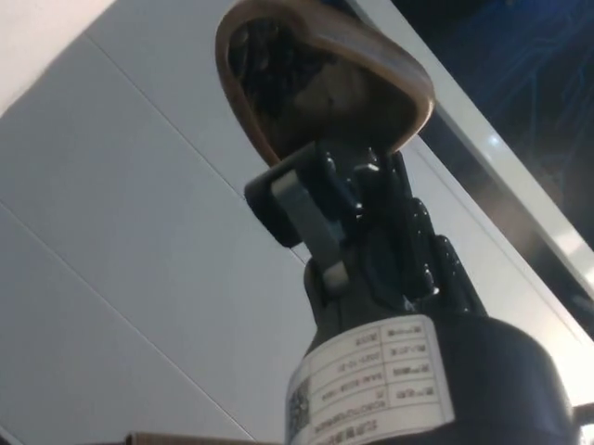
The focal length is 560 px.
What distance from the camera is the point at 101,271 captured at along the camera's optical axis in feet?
4.489

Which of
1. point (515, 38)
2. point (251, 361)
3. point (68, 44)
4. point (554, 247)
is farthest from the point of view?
point (515, 38)

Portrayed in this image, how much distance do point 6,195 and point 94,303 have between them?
1.052 feet

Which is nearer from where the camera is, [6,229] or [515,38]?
[6,229]

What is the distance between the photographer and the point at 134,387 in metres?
1.407

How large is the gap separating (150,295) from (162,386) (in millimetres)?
232

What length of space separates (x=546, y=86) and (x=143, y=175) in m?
2.575

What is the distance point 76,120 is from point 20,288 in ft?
1.377

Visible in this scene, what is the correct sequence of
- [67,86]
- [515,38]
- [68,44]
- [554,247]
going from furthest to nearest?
[515,38] → [554,247] → [67,86] → [68,44]

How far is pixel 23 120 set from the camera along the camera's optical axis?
129.9 cm

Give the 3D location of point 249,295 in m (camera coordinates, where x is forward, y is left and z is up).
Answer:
(1.419, 0.125, -0.159)

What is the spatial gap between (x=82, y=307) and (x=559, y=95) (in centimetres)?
281.1

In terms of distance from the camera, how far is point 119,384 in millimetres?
1403

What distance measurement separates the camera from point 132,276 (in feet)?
4.518

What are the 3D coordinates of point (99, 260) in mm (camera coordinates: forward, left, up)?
(1364, 478, -69)

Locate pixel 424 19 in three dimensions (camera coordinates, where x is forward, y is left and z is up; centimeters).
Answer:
(300.1, -66.4, 112.2)

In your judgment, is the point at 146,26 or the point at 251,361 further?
the point at 251,361

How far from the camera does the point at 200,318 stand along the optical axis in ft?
4.620

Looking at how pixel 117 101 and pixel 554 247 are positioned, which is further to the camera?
pixel 554 247

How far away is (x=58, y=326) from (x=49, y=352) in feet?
0.224

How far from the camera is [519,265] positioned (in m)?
1.467

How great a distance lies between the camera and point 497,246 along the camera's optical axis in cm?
145.1

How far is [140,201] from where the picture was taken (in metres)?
1.358
